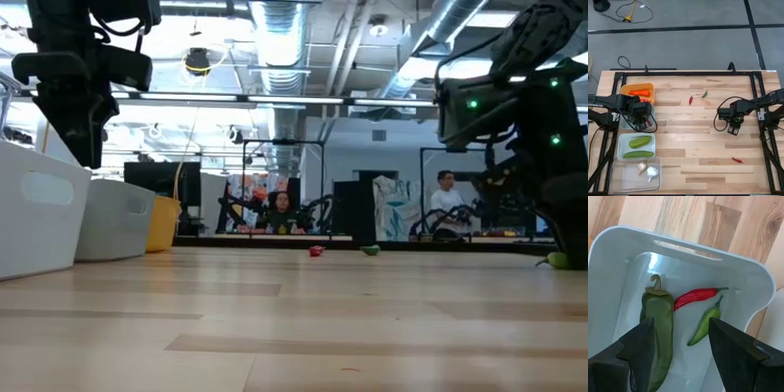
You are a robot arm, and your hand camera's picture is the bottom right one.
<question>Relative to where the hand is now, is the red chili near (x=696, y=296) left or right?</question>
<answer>Right.</answer>
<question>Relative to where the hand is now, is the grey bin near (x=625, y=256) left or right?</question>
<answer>Left.</answer>
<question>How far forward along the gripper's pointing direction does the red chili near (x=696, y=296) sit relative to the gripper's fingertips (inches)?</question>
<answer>3.6 in.</answer>
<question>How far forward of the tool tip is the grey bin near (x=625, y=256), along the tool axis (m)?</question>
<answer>0.098 m.</answer>
